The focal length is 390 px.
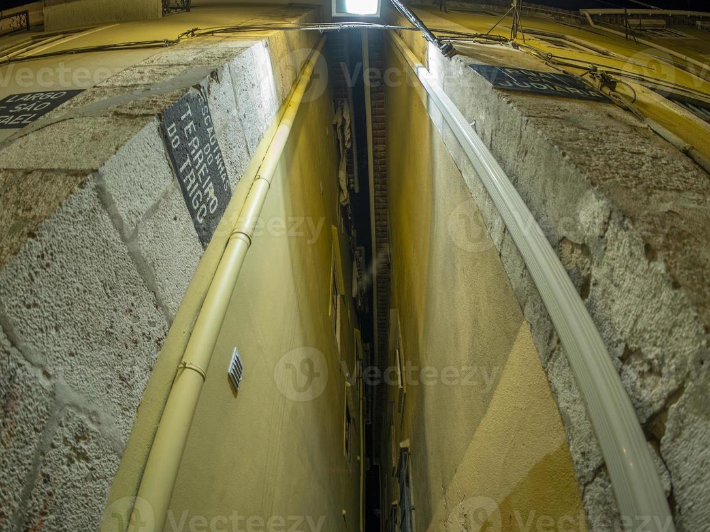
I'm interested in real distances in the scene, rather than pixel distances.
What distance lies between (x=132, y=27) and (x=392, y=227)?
513 centimetres

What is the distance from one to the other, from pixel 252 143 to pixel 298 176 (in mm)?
1536

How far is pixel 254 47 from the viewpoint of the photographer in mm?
2472

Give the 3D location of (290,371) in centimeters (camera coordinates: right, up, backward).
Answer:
(-58, -93, -356)

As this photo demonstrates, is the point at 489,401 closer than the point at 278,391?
Yes

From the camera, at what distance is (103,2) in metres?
5.47

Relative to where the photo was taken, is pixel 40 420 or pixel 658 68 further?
pixel 658 68

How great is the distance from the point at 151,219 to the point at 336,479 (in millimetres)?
5313

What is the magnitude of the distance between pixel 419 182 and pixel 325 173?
2.09 m

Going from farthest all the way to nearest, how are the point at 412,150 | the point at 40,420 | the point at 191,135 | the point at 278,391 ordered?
1. the point at 412,150
2. the point at 278,391
3. the point at 191,135
4. the point at 40,420

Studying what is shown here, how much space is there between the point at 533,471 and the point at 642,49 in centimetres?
687

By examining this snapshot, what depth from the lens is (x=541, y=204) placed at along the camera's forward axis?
1.49 meters

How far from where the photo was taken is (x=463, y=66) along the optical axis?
2.26m

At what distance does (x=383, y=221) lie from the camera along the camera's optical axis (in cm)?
845

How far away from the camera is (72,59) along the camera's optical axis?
325cm

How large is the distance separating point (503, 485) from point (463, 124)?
1.86 m

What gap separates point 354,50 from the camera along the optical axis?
6.06 metres

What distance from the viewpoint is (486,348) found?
2248mm

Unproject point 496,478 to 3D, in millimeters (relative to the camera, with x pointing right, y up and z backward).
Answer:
(717, -1071, -2073)

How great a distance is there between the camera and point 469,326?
2.60 metres

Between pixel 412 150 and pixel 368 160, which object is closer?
pixel 412 150

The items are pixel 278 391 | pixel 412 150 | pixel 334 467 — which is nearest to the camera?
pixel 278 391

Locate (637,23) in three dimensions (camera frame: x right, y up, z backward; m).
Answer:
(5.18, 4.47, -7.09)
